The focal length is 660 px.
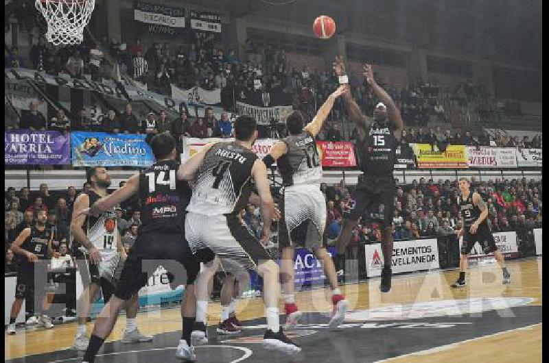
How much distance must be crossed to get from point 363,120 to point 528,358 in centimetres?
400

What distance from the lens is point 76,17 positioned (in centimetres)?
1385

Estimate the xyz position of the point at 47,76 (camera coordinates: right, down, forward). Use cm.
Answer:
(-572, -266, 1653)

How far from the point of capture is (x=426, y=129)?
27.6 metres

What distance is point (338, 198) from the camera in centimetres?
1912

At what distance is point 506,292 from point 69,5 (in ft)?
34.1

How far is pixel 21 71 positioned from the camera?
1620cm

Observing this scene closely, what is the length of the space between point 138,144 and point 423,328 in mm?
10327

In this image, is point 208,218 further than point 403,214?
No

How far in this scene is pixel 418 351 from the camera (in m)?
5.88

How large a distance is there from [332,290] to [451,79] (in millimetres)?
28789

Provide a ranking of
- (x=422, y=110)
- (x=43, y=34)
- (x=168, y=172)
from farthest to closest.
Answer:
1. (x=422, y=110)
2. (x=43, y=34)
3. (x=168, y=172)

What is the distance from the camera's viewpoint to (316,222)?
311 inches

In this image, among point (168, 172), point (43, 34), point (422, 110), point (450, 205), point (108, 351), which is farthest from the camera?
point (422, 110)

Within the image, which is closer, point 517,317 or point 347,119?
point 517,317

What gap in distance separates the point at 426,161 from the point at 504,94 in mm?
14739

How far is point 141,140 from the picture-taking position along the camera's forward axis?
16.0 metres

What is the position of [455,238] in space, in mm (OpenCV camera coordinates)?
(5317, 1685, 19266)

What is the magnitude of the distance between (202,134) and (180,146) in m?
1.08

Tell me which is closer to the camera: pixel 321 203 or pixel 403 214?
pixel 321 203

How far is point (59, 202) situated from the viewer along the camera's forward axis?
13.7m

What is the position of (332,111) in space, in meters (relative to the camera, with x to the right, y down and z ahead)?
(2.10, -2.54, 23.70)

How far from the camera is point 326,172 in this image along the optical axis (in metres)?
20.4
